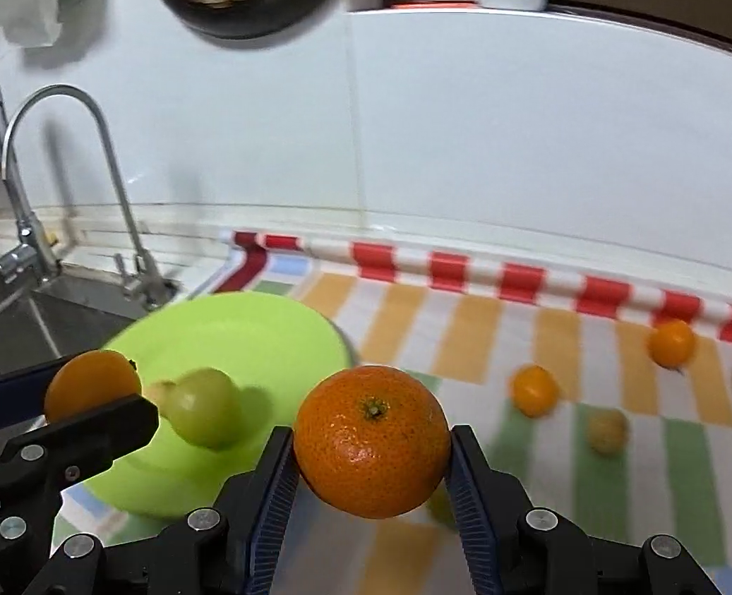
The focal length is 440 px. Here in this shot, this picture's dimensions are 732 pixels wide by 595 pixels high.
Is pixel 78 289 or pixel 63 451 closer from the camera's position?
pixel 63 451

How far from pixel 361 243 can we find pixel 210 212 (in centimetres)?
19.7

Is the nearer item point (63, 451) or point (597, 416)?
point (63, 451)

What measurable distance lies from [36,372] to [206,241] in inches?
14.90

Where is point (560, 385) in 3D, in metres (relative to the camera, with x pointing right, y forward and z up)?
(0.140, 0.287, -0.062)

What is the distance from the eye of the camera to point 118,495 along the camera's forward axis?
0.696ft

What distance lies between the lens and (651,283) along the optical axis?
1.040 feet

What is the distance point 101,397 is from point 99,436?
2.0 cm

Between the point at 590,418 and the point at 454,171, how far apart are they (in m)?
0.225

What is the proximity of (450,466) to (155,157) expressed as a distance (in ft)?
1.634

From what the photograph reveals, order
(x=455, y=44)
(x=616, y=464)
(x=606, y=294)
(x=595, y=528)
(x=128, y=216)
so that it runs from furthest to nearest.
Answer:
1. (x=128, y=216)
2. (x=606, y=294)
3. (x=455, y=44)
4. (x=616, y=464)
5. (x=595, y=528)

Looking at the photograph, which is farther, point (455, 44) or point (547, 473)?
point (455, 44)

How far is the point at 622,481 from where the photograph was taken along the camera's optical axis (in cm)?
21.5

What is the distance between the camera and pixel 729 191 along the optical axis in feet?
0.852

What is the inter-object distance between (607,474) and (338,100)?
35.4cm

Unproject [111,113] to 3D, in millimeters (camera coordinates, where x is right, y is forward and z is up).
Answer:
(-319, 445, 235)

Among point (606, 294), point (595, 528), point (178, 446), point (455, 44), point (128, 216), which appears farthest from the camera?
point (128, 216)

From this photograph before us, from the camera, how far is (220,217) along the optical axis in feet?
1.551

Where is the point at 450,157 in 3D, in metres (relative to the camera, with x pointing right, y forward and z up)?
(0.071, 0.349, 0.118)

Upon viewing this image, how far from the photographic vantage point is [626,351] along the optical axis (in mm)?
309

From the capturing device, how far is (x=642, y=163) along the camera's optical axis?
28.5 cm

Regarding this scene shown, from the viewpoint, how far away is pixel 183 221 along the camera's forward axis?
487mm

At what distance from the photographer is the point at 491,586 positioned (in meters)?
0.064
